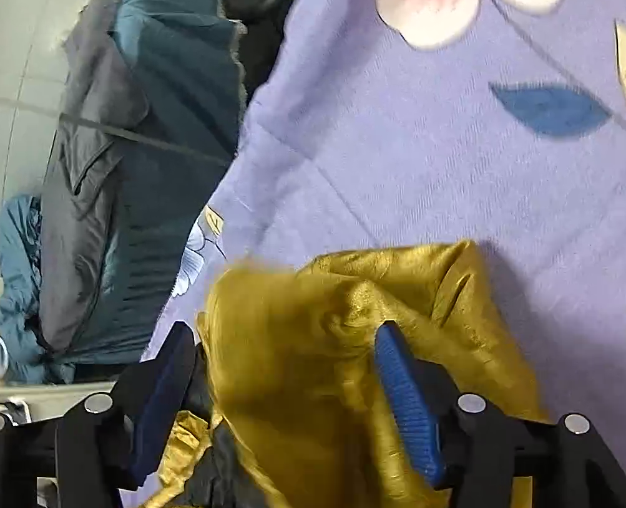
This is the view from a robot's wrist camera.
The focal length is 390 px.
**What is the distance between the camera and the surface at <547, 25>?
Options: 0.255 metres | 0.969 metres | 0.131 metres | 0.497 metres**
0.131 metres

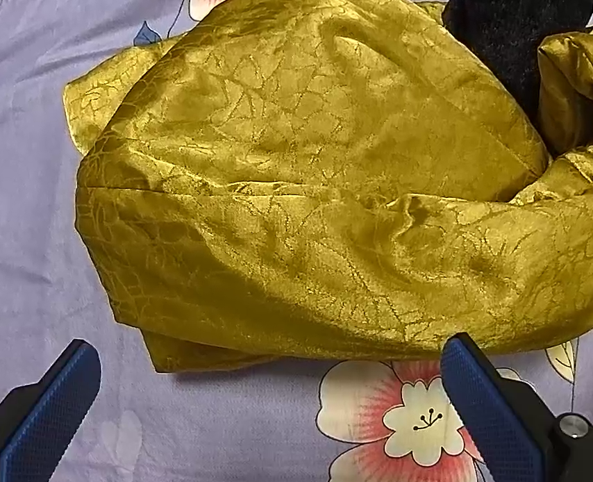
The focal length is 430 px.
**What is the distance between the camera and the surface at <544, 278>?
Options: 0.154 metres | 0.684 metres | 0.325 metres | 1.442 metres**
0.154 metres

